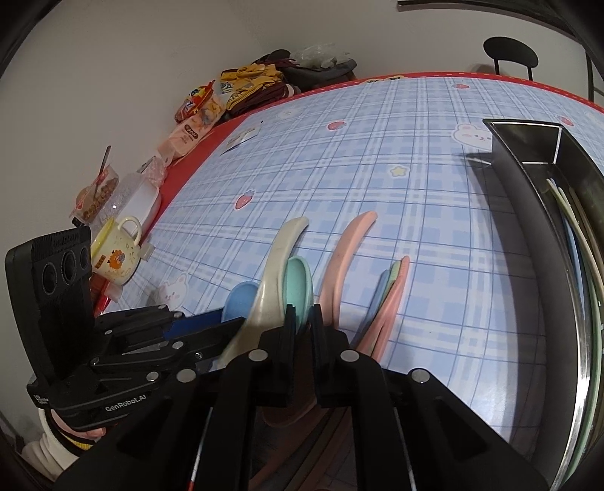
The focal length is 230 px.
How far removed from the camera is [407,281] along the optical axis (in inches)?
5.10

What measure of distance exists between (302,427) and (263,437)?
0.03 m

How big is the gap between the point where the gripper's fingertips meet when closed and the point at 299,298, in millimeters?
10

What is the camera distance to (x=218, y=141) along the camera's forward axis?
51.7 cm

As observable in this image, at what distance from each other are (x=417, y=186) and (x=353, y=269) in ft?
0.29

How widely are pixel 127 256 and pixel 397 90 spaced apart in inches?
20.24

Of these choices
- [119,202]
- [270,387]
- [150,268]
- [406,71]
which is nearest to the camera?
[270,387]

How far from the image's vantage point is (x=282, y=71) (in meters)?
0.75

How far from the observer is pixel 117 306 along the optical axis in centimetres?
29.4

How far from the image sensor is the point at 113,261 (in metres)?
0.28

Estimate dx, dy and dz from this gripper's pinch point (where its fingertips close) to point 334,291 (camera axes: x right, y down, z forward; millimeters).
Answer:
(19, -12, 10)

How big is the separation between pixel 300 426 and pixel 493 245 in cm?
16.2

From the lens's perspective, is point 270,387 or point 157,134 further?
point 157,134

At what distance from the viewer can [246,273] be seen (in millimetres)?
195

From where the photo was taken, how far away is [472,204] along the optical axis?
133mm

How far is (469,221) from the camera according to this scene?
5.05 inches

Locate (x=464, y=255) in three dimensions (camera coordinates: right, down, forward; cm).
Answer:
(10.2, 0.2, 11.9)

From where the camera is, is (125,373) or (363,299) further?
(363,299)

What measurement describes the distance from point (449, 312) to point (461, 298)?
0.01 m

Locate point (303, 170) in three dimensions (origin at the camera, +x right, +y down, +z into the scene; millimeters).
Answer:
(3, -90, 250)

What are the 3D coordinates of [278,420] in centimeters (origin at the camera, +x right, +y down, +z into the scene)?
(-1.2, 9.4, 10.3)

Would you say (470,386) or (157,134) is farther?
(157,134)

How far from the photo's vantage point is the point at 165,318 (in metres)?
0.14

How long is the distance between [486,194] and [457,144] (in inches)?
2.89

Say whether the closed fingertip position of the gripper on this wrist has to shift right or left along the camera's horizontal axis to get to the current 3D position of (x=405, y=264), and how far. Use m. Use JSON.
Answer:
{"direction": "right", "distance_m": 0.065}

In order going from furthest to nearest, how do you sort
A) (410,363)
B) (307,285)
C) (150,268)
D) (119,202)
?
(119,202)
(150,268)
(307,285)
(410,363)

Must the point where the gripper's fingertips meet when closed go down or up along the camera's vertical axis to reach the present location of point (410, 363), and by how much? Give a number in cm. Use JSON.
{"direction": "down", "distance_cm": 2.2}
